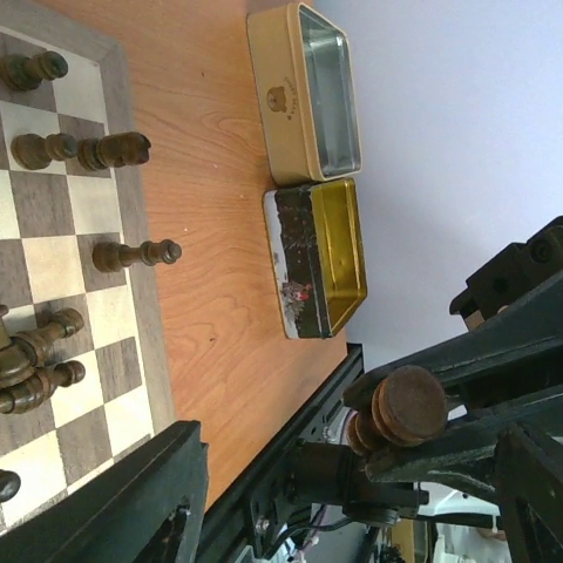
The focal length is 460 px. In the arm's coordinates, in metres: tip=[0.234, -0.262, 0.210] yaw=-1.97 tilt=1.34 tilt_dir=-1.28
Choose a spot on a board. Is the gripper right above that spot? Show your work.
Board: at (40, 222)
Spot straight below the gripper: (352, 450)
Offset right in the picture ≈ 0.054 m (measured in the arm's xy plane; from this camera angle, the point appears left of the landing spot)
Offset up in the picture ≈ 0.090 m
Picture right, in the arm's axes = (cos(yaw), sin(yaw)) = (cos(-1.97), sin(-1.97)) = (-0.389, -0.921)
Picture up, in the arm's axes = (-sin(yaw), cos(yaw)) = (0.921, -0.389)
Move = offset right * picture right + offset up * picture up = 0.054 * (-0.389, -0.921) + 0.090 * (0.921, -0.389) = (0.062, -0.085) m
Goal = tip + move = (0.234, -0.262) + (0.062, -0.085) = (0.296, -0.347) m
Length of the move = sqrt(0.062^2 + (-0.085)^2) = 0.105 m
Lined up (within 0.02 m)? 0.105 >= 0.02, so no
